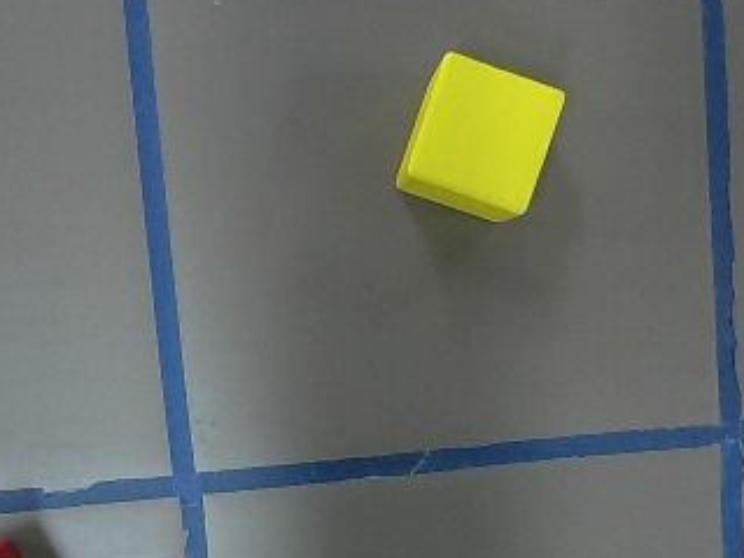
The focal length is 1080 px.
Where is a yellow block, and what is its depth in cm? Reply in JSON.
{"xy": [486, 122], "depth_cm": 41.0}
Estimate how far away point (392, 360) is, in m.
0.471
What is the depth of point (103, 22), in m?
0.453
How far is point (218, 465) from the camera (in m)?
0.474
